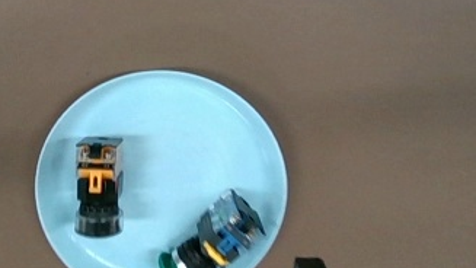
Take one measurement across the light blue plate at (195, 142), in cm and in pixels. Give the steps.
True span: about 18.6 cm
Opposite edges: (35, 188), (286, 188)
Span in pixels = 286 - 35 = 251 px
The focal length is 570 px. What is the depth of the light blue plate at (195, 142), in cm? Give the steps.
Depth = focal length * true span / span in pixels = 570 * 18.6 / 251 = 42.2 cm
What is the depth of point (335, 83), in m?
0.416
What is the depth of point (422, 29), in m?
0.408
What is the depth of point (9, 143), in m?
0.426
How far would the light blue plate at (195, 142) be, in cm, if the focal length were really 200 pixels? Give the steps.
Depth = focal length * true span / span in pixels = 200 * 18.6 / 251 = 14.8 cm
